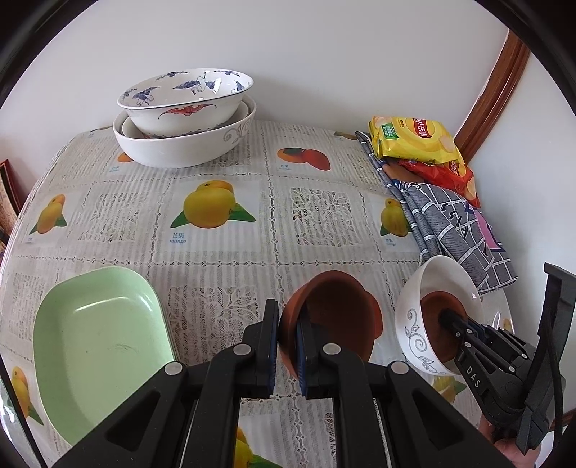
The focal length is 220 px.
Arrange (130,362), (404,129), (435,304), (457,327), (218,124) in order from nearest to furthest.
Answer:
(130,362)
(457,327)
(435,304)
(218,124)
(404,129)

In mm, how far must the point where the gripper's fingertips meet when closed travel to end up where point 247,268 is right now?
82

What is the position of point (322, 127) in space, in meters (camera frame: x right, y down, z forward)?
(0.078, -0.255, 0.405)

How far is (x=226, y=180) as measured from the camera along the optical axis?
25.1 cm

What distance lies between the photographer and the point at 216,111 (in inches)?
7.93

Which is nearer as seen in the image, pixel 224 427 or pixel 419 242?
pixel 224 427

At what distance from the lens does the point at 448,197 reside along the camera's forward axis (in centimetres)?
28.8

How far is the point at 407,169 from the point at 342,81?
0.706 ft

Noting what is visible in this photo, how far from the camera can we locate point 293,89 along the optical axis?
0.330 meters

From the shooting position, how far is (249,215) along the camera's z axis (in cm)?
23.4

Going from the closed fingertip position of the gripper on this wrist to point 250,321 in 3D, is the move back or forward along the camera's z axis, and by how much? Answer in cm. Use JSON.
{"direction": "forward", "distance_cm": 4.8}

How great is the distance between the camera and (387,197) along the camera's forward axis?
30.8 centimetres

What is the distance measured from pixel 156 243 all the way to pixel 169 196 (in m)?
0.062

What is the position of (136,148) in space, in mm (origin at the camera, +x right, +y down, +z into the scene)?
(-159, -111, 181)

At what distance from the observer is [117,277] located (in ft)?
0.451

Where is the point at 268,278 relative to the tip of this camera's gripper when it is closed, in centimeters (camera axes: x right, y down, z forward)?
(-1.5, -1.0, 7.2)

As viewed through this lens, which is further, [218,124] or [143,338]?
[218,124]

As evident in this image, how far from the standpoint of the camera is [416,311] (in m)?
0.151

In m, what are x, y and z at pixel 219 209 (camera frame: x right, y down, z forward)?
(-0.069, -0.044, 0.226)

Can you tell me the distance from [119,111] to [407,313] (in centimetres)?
53.9

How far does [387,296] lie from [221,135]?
0.250 m

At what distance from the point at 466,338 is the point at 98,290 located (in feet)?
1.059

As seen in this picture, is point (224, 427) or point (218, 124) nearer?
point (224, 427)

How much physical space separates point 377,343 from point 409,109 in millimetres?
501

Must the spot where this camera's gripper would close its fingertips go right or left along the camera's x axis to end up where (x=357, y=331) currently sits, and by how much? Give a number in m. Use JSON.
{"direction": "right", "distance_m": 0.046}

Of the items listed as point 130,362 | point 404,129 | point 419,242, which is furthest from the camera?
point 404,129

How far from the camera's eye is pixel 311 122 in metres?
0.392
